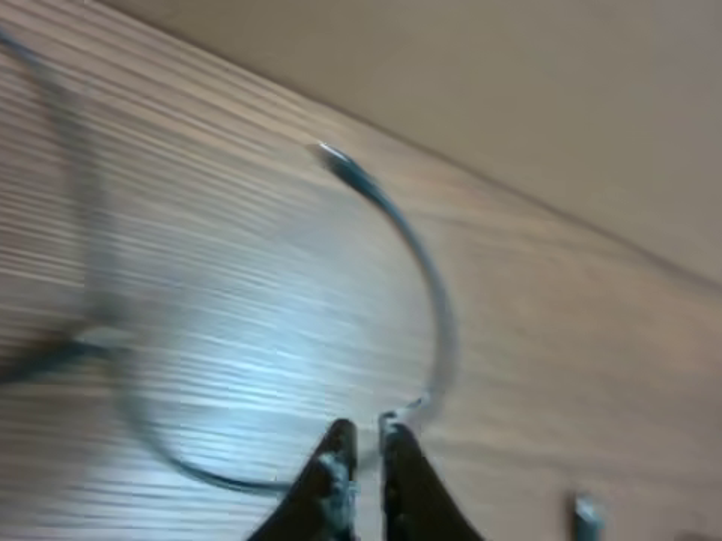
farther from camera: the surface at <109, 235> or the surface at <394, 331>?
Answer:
The surface at <394, 331> is the more distant one.
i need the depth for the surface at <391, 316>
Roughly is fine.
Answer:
It's roughly 27 centimetres from the lens.
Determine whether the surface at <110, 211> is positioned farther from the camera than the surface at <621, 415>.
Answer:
No.
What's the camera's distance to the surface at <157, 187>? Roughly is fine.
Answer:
Approximately 23 centimetres.
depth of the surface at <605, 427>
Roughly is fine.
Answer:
I'd say 34 centimetres.
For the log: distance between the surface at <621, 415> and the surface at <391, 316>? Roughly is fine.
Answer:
21 centimetres or so.
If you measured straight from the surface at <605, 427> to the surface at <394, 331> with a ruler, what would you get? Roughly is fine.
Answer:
Close to 19 centimetres.
